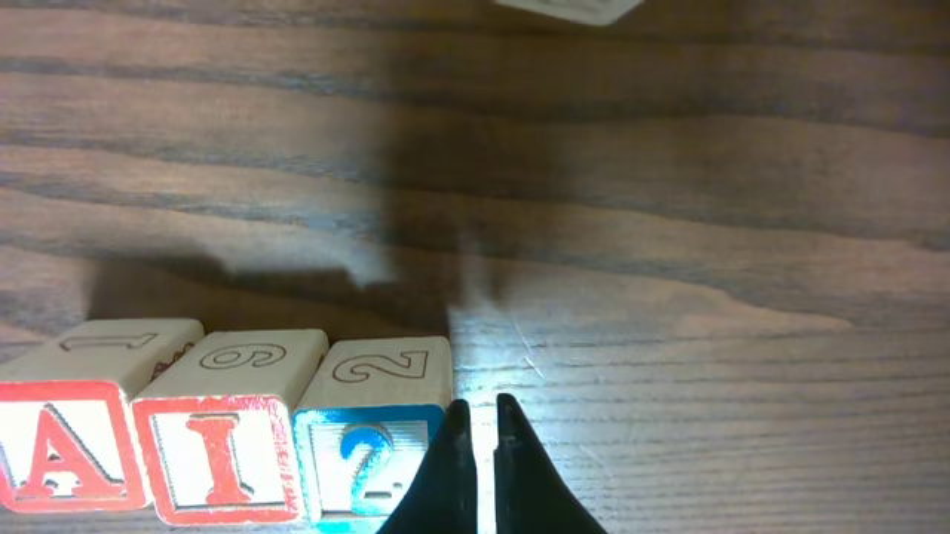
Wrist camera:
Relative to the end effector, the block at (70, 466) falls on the left.
